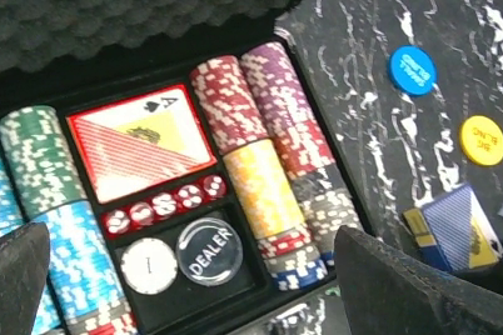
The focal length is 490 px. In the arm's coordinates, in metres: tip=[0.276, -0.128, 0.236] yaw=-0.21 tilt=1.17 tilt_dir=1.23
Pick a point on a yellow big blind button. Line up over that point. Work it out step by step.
Yellow big blind button: pixel (483, 140)
Spot straight below the gripper: (110, 279)
Gap right in the picture ≈ 0.362 m
Gap up in the picture ≈ 0.145 m
Picture right, in the arm's axes = (cos(yaw), sin(yaw)) = (cos(-0.21), sin(-0.21)) = (0.978, -0.208)
Picture up, in the arm's axes = (-sin(yaw), cos(yaw)) = (0.208, 0.978)
Move = gap right · picture right + gap up · picture up = 0.362 · (0.978, -0.208) + 0.145 · (0.208, 0.978) = (0.384, 0.067) m
Goal = tip + move = (0.276, -0.128) + (0.384, 0.067) = (0.660, -0.061) m
Length of the move = √(0.384² + 0.067²) = 0.390 m
Already lined up (within 0.02 m)? 0.390 ≥ 0.02, so no
